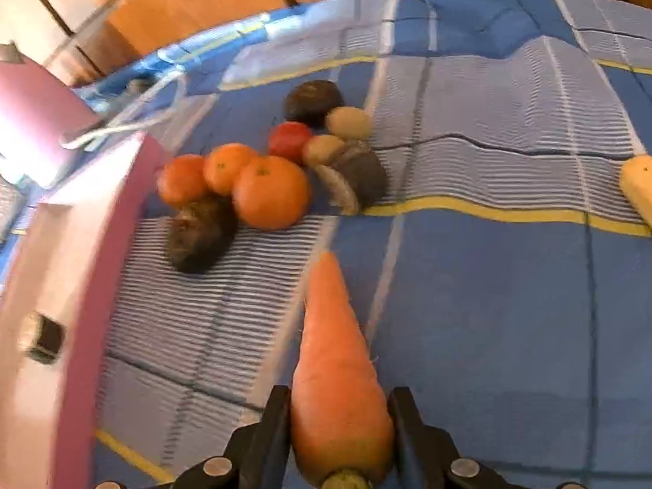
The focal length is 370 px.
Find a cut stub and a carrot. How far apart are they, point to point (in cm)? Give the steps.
Cut stub: pixel (355, 179), depth ≈ 17.1 cm
Carrot: pixel (342, 430), depth ≈ 9.7 cm
Offset in the image plane ≈ 9.2 cm
Depth offset = 17.1 - 9.7 = 7.4 cm
Straight-line distance = √(offset in the image plane² + depth offset²) = √(9.2² + 7.4²) = 11.8 cm
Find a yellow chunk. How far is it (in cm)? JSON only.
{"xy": [648, 173], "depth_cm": 11.9}
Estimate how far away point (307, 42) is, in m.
0.30
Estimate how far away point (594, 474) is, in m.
0.10
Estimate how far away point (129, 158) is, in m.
0.29
